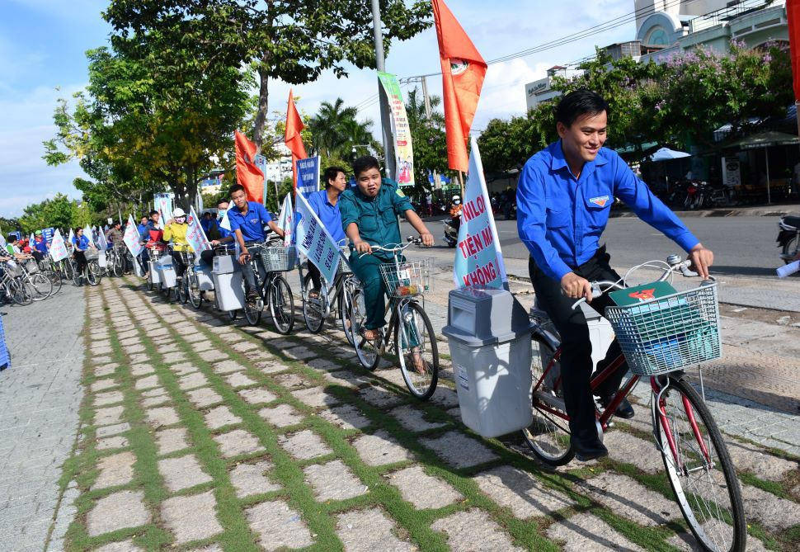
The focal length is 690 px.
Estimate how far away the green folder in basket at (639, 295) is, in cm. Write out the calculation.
Edges: (612, 300), (673, 286)
Physical size ≈ 24.2 cm
Size in pixels = √((673 - 612)² + (300 - 286)²) = 63 px
Distance from the camera = focal length × physical size / size in pixels = 690 × 24.2 / 63 = 265.0 cm
